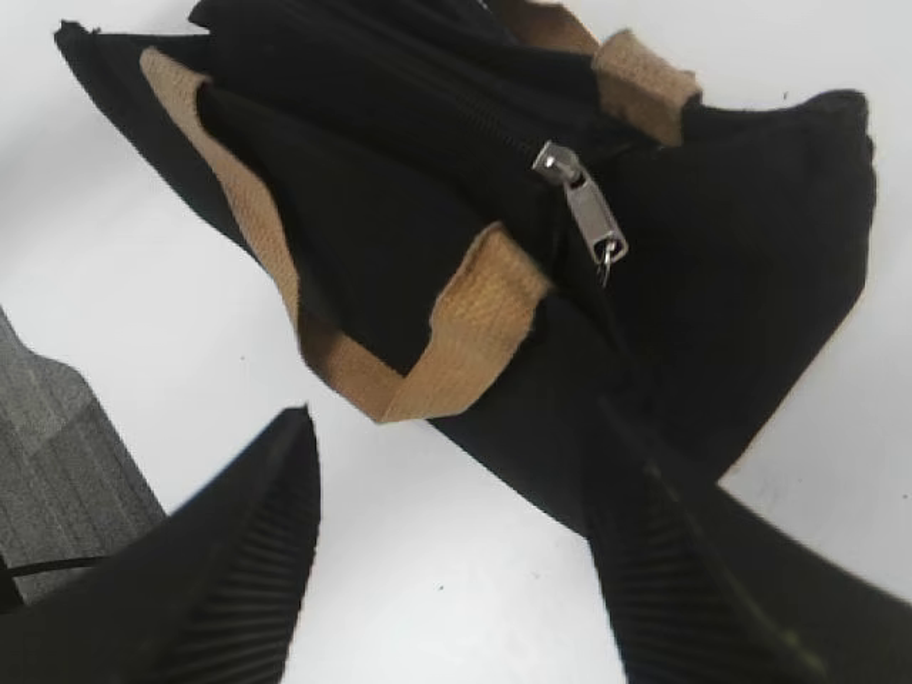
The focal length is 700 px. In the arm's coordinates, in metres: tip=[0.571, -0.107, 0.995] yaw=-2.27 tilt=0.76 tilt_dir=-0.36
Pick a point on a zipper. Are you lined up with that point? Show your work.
Zipper: pixel (556, 163)
Where the gripper would land if lowered straight down: (558, 488)
Offset right in the image ≈ 0.017 m
Offset up in the image ≈ 0.071 m
Image right, in the arm's axes = (cos(yaw), sin(yaw)) = (cos(-2.27), sin(-2.27)) = (-0.644, -0.765)
Image up, in the arm's axes = (-sin(yaw), cos(yaw)) = (0.765, -0.644)
Move = offset right * image right + offset up * image up = 0.017 * (-0.644, -0.765) + 0.071 * (0.765, -0.644) = (0.043, -0.059) m
Goal = tip + move = (0.571, -0.107) + (0.043, -0.059) = (0.614, -0.166) m
Distance to move = sqrt(0.043^2 + (-0.059)^2) = 0.073 m
Lined up (within 0.02 m)? 0.073 >= 0.02, so no
